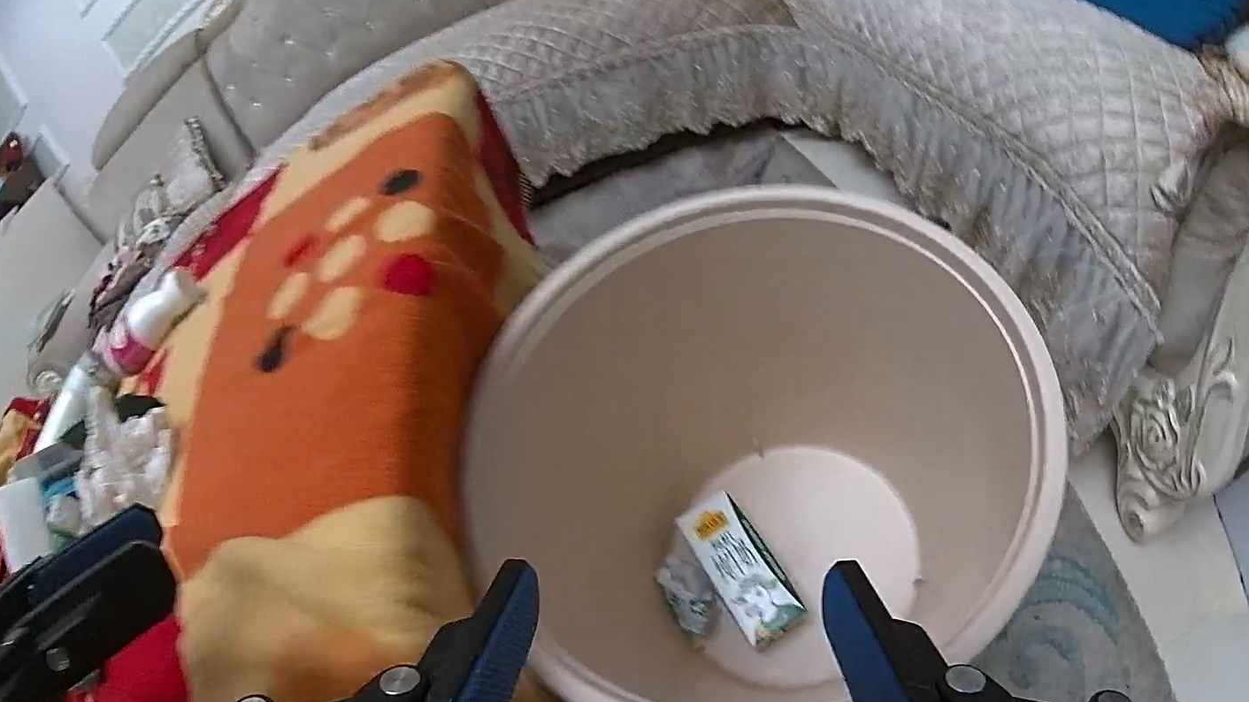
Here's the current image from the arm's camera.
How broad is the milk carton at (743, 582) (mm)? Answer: 49 mm
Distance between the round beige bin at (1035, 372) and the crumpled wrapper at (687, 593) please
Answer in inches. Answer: 12 in
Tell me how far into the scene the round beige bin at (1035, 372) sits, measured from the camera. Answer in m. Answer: 0.18 m
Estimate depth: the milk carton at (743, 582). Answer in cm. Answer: 39 cm
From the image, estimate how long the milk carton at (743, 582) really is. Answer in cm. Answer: 12 cm
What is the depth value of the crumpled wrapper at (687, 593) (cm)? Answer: 40 cm
